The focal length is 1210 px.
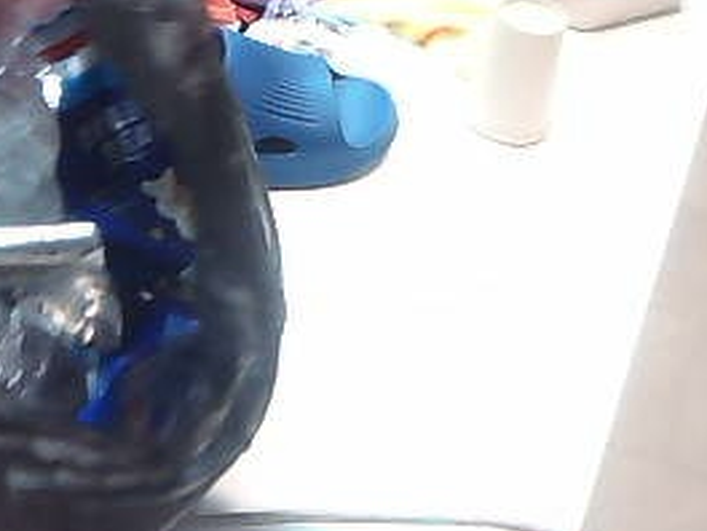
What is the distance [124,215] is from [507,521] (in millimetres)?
303

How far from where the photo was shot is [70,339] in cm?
49.5

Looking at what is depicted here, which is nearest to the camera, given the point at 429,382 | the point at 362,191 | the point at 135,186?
the point at 135,186

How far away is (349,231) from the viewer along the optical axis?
85.7 centimetres

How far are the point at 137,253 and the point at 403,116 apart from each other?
0.502 meters

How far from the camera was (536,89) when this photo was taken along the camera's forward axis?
930 mm

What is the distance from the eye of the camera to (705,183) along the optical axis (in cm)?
228.9

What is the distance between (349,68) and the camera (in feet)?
3.148

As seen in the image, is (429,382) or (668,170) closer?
(429,382)

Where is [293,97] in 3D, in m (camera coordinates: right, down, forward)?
(-0.044, -0.121, 0.873)

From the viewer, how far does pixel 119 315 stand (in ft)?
1.643

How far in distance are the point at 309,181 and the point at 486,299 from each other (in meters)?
0.161

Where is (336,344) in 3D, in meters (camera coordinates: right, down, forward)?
(-0.011, 0.049, 0.775)

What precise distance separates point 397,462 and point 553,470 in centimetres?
9.2

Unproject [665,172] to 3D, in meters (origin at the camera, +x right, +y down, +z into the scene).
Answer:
(0.249, -0.073, 0.955)

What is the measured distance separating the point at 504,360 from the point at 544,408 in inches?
1.74

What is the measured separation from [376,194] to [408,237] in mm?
51

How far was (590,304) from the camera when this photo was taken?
829mm

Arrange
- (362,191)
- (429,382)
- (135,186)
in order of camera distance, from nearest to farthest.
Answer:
(135,186) → (429,382) → (362,191)

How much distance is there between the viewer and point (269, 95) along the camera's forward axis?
2.832ft

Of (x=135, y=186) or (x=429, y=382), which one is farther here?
(x=429, y=382)

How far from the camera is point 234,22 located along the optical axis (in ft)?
3.319
